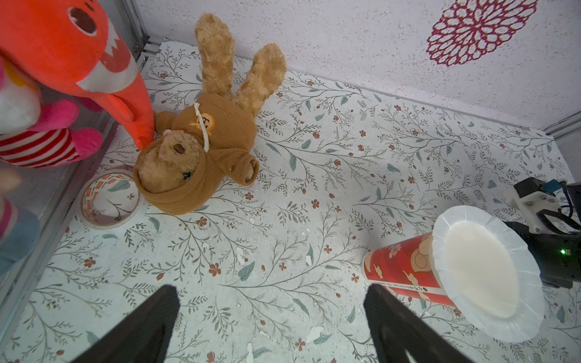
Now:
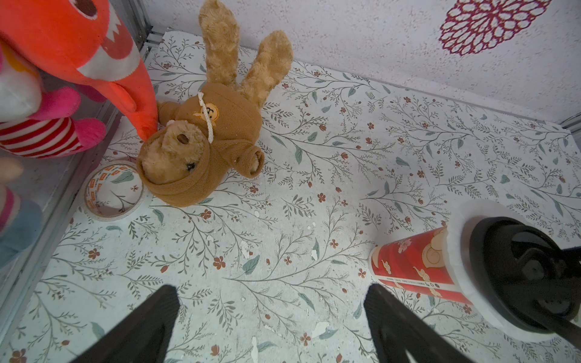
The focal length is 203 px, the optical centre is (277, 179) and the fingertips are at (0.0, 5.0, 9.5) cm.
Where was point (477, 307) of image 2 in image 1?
[461, 310]
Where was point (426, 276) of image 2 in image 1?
[415, 280]
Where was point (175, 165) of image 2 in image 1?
[172, 173]
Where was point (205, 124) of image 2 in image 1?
[201, 133]
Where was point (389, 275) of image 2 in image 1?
[381, 279]
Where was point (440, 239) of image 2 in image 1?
[427, 244]
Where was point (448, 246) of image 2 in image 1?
[434, 251]
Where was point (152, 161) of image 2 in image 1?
[149, 170]
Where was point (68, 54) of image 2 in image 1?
[68, 69]
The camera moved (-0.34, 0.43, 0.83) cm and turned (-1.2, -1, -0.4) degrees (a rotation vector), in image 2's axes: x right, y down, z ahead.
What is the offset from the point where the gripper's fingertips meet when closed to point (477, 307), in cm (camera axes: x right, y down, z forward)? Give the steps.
Match in image 1: (461, 310)
Lens distortion: small
Corrected for the turn = (461, 310) rotated by (1.2, 1, 0.4) degrees = (464, 307)
Parallax in x = 464 − 477 = -13 px
Pixels from centre = 464 − 277 = 187 px
Depth = (focal length × move right − pixels from centre × move ahead) ÷ parallax = (203 × (-0.34) − 187 × 0.83) ÷ (-13) = (-69.02 − 155.21) ÷ (-13) = -224.23 ÷ (-13) = 17.2 cm
Right of the camera ≈ 17.1 cm
Down from the camera ≈ 10.2 cm
Offset = (right, down, depth) − fingertips = (17.1, 10.2, 17.2) − (0.0, 5.0, 9.5) = (17.1, 5.2, 7.7) cm
Between the fingers? no
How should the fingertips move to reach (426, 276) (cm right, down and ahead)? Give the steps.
Match in image 1: (415, 280)
Lens distortion: small
Corrected for the turn = (415, 280) rotated by (1.2, 1, 0.4) degrees = (418, 277)
Parallax in x = 418 − 426 = -8 px, too small to triangulate
Depth by eye ≈ 22.7 cm
Right of the camera ≈ 16.8 cm
Down from the camera ≈ 10.1 cm
Offset = (right, down, depth) − fingertips = (16.8, 10.1, 22.7) − (0.0, 5.0, 9.5) = (16.8, 5.1, 13.2) cm
Between the fingers? no
